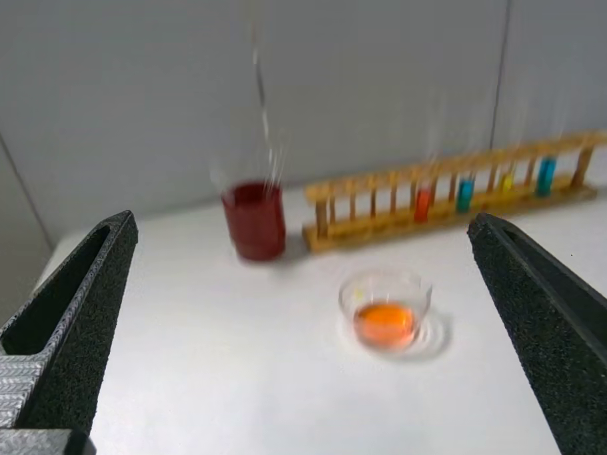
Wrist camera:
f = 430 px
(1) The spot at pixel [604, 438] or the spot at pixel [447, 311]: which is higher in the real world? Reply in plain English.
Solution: Of the spot at pixel [604, 438] and the spot at pixel [447, 311], the spot at pixel [604, 438] is higher.
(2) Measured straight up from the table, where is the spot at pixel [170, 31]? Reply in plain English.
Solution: Relative to the table, the height of the spot at pixel [170, 31] is 26.7 centimetres.
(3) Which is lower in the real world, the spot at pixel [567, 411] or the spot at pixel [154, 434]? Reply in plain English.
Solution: The one that's lower is the spot at pixel [154, 434].
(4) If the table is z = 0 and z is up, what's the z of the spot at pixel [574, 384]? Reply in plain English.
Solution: Relative to the table, the height of the spot at pixel [574, 384] is 25.4 centimetres.
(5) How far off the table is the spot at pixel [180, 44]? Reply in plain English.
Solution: Relative to the table, the height of the spot at pixel [180, 44] is 24.7 centimetres.
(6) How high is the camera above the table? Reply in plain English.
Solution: The camera is 32.8 centimetres above the table.
